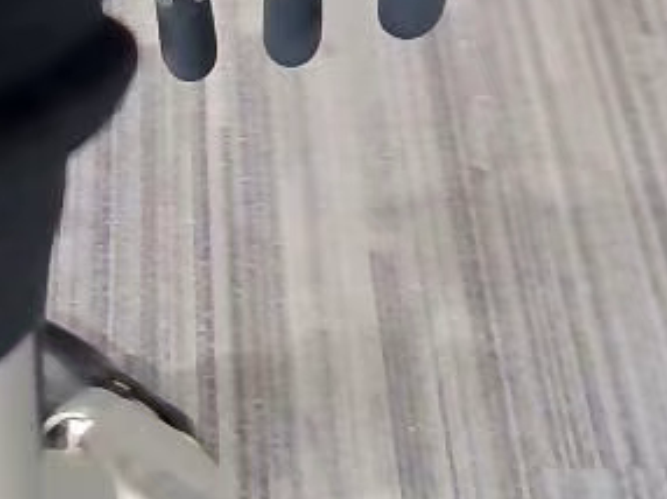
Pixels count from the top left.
Is the spot at x=367, y=115 nearer to the camera than the spot at x=19, y=222, or the other way round? Answer in a sentence.
The closer one is the spot at x=19, y=222.

What depth would a depth sensor at the camera report for the spot at x=364, y=131? No need to be exact. Answer in a sentence.
The spot at x=364, y=131 sits about 70cm away.

Estimate the true distance between the spot at x=57, y=36 and the spot at x=581, y=369. No need to be exact. Tell me briefly.
Looks like 69cm.

Camera-to-spot at x=57, y=36 range? No need to be exact. Answer in a sentence.
I'd estimate 6cm.

how far the spot at x=364, y=131 from the spot at x=19, y=222
No need to be exact. Answer in a sentence.
It's about 66cm.

What is the true 3D distance from the spot at x=180, y=138 to the spot at x=367, y=115? No need to be exact. Tell me briefly.
Approximately 18cm.

distance camera the spot at x=581, y=369
No need to be exact. Tell me briefly.
Close to 70cm.

Please report the distance between the lens and the spot at x=516, y=255. No need to be exact. Tell me briefly.
71cm from the camera.

